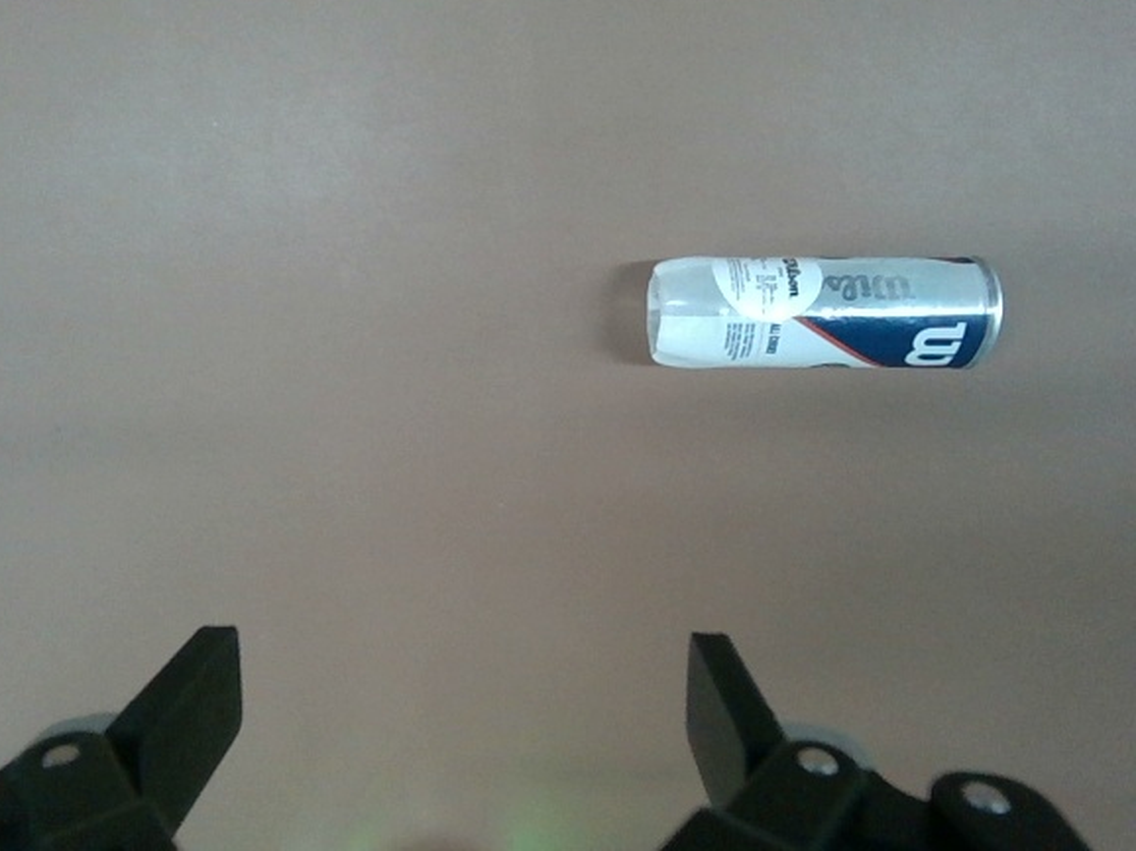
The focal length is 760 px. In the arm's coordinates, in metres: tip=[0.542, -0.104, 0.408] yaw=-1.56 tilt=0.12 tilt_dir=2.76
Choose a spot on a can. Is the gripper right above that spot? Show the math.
Can: pixel (718, 311)
Where the gripper would land: (524, 361)
Error right in the image ≈ 0.126 m
Error up in the image ≈ 0.043 m
Image right, in the arm's axes = (cos(yaw), sin(yaw)) = (cos(-1.56), sin(-1.56)) = (0.011, -1.000)
Image up, in the arm's axes = (-sin(yaw), cos(yaw)) = (1.000, 0.011)
Move = error right × image right + error up × image up = 0.126 × (0.011, -1.000) + 0.043 × (1.000, 0.011) = (0.044, -0.126) m
Goal = tip + move = (0.542, -0.104) + (0.044, -0.126) = (0.586, -0.230) m
Distance to move = √(0.044² + (-0.126)²) = 0.133 m
Lined up (within 0.02 m)? 0.133 ≥ 0.02, so no
